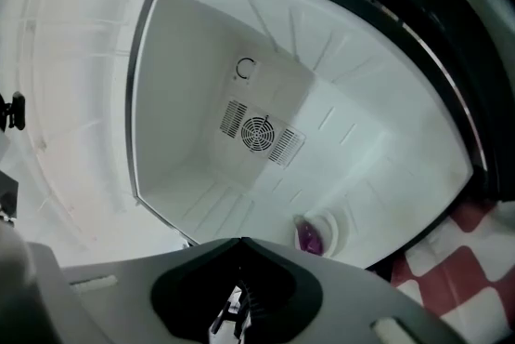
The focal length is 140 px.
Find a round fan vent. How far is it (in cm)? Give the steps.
Location: (261, 132)
Edges: (257, 116), (257, 151)
Apparent size = 151 - 116 = 35 px
True size ~ 8.5 cm
Distance = focal length * true size / apparent size = 140 * 8.5 / 35 = 34.0 cm
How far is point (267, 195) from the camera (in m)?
0.413
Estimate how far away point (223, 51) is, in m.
0.224
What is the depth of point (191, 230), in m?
0.278
